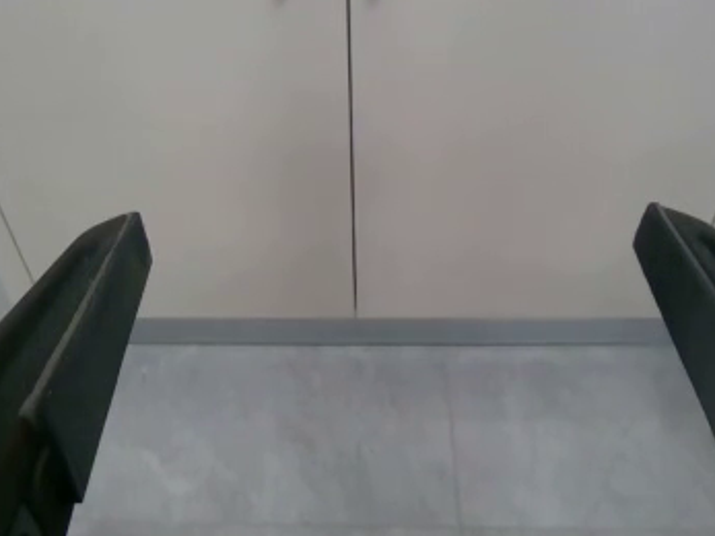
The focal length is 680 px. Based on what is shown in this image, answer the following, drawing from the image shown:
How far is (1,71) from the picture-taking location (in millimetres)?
644

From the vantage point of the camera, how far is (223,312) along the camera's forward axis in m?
0.88

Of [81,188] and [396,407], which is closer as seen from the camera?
[81,188]

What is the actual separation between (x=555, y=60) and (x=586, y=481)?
1.694 feet

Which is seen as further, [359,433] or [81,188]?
[359,433]

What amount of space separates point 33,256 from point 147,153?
0.23 meters

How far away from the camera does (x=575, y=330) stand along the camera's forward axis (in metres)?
0.99

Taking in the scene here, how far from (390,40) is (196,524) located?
60.1cm

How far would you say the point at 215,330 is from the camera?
99.9cm

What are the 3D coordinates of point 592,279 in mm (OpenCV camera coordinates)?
(288, 14, 836)

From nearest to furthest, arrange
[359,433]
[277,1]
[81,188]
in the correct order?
[277,1] → [81,188] → [359,433]

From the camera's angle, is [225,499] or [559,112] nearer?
[559,112]

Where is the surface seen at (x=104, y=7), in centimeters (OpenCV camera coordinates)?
(-23.0, -23.6, 59.9)

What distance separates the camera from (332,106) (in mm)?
671

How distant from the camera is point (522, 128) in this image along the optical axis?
0.69 m

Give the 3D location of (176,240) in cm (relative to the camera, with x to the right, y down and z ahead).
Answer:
(-21.7, -3.3, 79.5)

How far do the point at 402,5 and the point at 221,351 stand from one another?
59.8 cm

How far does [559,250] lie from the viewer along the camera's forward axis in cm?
80.3

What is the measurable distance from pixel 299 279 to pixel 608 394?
0.46 m

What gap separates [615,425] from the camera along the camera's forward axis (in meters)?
0.90

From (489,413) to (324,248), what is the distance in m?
0.33

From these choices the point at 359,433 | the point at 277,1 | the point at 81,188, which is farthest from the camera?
the point at 359,433

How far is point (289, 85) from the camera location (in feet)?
2.15
